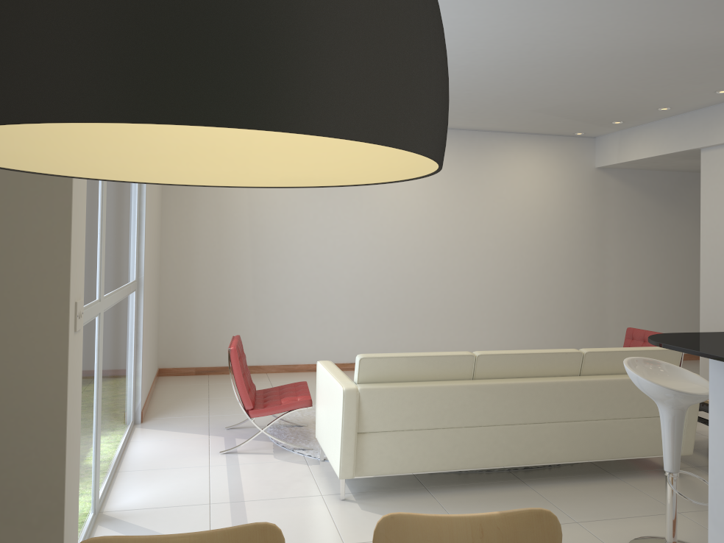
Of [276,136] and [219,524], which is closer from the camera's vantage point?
[276,136]

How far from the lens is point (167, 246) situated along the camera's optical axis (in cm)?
785

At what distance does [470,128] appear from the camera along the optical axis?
8.60 m

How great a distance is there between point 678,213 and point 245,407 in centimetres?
732

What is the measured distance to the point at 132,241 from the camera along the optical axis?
5441 mm

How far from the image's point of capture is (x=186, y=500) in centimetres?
416

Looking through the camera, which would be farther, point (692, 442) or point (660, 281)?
point (660, 281)

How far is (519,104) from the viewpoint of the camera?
712 centimetres

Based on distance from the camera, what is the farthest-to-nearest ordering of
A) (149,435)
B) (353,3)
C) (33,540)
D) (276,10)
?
(149,435) → (33,540) → (353,3) → (276,10)

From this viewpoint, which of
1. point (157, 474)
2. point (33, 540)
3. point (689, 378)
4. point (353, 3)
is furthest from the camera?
point (157, 474)

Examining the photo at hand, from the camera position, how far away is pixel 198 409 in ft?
21.0

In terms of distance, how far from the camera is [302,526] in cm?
381

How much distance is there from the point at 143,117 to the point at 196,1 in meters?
0.10

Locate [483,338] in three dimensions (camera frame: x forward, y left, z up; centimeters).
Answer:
(885, -163, -89)

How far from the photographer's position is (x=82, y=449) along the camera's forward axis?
343 centimetres

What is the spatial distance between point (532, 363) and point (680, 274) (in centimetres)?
629

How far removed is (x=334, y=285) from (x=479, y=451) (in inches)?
169

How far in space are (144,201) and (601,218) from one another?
20.8ft

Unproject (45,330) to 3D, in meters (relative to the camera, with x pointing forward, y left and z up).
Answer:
(2.19, 1.06, -0.20)

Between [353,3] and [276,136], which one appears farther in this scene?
[276,136]

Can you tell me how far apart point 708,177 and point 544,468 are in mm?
4244

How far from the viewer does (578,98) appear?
6.75 metres

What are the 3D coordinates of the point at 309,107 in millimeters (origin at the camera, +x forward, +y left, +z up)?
(543, 44, 139)
